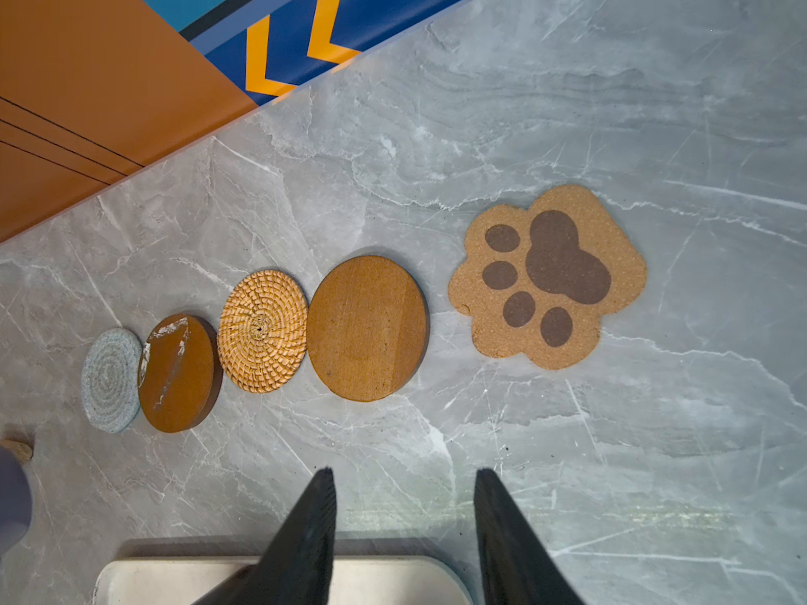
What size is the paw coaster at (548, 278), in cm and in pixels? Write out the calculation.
Physical size ≈ 11.6 cm
Opposite edges: (487, 210), (594, 347)
Apparent size = √((594 − 487)² + (347 − 210)²) = 174 px
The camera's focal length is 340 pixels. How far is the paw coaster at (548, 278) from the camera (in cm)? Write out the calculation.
Depth = focal length × physical size / apparent size = 340 × 11.6 / 174 = 22.7 cm
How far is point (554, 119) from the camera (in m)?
0.26
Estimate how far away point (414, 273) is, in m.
0.28
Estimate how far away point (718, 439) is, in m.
0.20
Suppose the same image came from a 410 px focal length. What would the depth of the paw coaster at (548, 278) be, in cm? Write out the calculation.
Depth = focal length × physical size / apparent size = 410 × 11.6 / 174 = 27.3 cm
